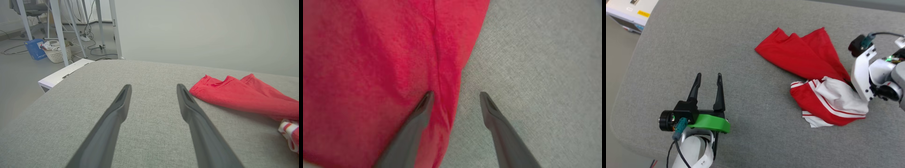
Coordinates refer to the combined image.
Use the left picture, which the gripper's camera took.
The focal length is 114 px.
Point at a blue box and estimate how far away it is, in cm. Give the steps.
Location: (35, 48)
Edge pixels: (33, 39), (39, 60)
Size in the image = √((39 − 33)² + (60 − 39)²) = 22 px
Actual size ≈ 22.1 cm
Depth = focal length × actual size ÷ size in the image = 114 × 22.1 ÷ 22 = 114.5 cm
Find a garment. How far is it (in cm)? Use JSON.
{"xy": [243, 98], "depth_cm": 22.4}
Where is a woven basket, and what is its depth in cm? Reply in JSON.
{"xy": [57, 52], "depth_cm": 111.0}
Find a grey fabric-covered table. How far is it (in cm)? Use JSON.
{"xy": [149, 69], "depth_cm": 35.7}
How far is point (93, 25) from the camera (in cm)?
264.6
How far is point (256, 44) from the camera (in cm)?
49.5
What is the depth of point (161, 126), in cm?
19.7
